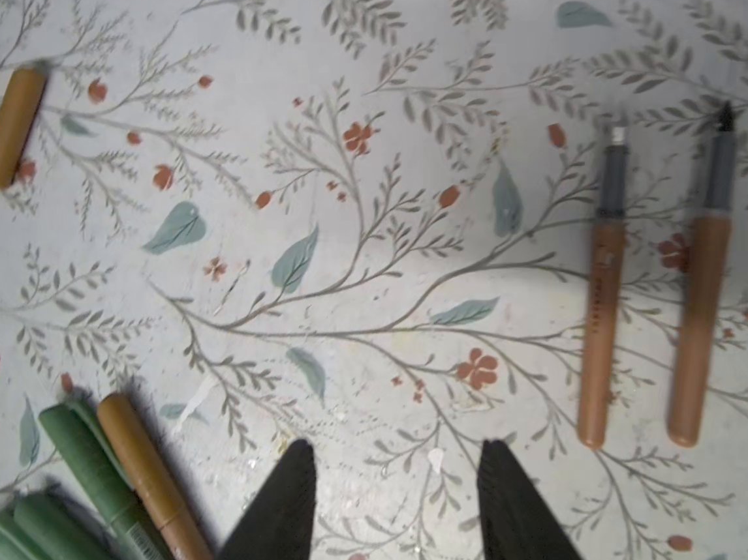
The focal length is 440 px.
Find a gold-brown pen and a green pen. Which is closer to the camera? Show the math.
Gold-brown pen: pixel (712, 226), depth ≈ 16.2 cm
Green pen: pixel (68, 422), depth ≈ 20.0 cm
Depths: 16.2 < 20.0
Closer: gold-brown pen
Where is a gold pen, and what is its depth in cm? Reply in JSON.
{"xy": [142, 462], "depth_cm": 19.3}
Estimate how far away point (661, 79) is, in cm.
17.8
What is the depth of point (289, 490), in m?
0.074
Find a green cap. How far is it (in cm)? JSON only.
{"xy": [51, 527], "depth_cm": 19.8}
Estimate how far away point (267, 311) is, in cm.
19.9
